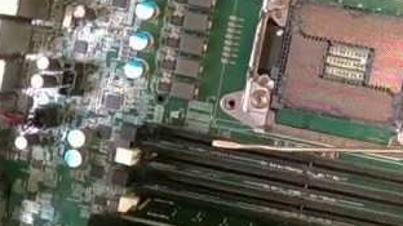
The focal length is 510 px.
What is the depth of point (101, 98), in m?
0.235
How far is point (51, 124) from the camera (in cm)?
23.1
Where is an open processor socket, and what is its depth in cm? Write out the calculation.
Position in the image: (346, 62)
Opposite edges: (337, 117), (356, 10)
Size in the image = √((356 - 337)² + (117 - 10)²) = 109 px
Real size ≈ 4.8 cm
Distance from the camera = focal length · real size / size in the image = 510 · 4.8 / 109 = 22.5 cm
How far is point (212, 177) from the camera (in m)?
0.234
